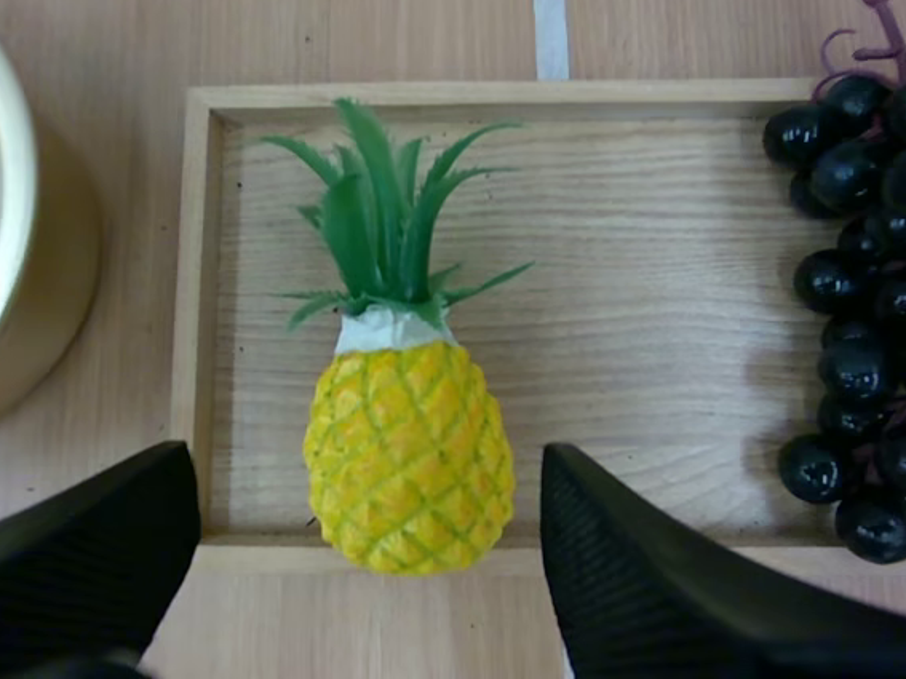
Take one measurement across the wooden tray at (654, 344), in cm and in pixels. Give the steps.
Physical size ≈ 15.8 cm
Edge pixels: (523, 83), (523, 572)
Size in pixels = 572 - 83 = 489 px
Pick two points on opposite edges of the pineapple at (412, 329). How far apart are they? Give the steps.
Physical size ≈ 11.1 cm
Edge pixels: (390, 142), (442, 570)
Size in pixels = √((442 - 390)² + (570 - 142)²) = 431 px
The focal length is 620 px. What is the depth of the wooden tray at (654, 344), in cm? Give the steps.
Depth = focal length · physical size / size in pixels = 620 · 15.8 / 489 = 20.0 cm
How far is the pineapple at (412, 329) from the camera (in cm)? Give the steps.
Depth = focal length · physical size / size in pixels = 620 · 11.1 / 431 = 16.0 cm
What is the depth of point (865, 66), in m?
0.23
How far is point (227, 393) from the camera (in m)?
0.21
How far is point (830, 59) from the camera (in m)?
0.23
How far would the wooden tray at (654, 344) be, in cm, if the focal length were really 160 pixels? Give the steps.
Depth = focal length · physical size / size in pixels = 160 · 15.8 / 489 = 5.2 cm
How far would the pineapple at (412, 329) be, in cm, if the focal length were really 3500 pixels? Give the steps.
Depth = focal length · physical size / size in pixels = 3500 · 11.1 / 431 = 90.1 cm
